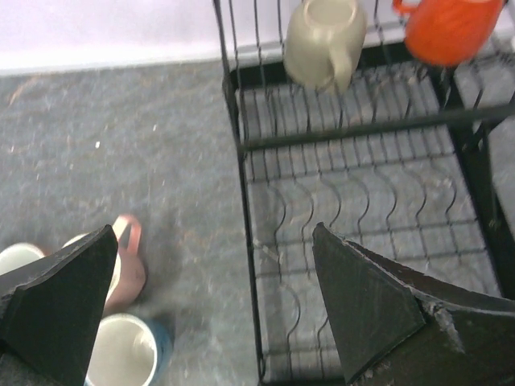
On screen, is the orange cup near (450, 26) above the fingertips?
yes
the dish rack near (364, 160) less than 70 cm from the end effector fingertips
yes
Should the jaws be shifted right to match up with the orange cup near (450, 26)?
yes
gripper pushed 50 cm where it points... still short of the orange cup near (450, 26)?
no
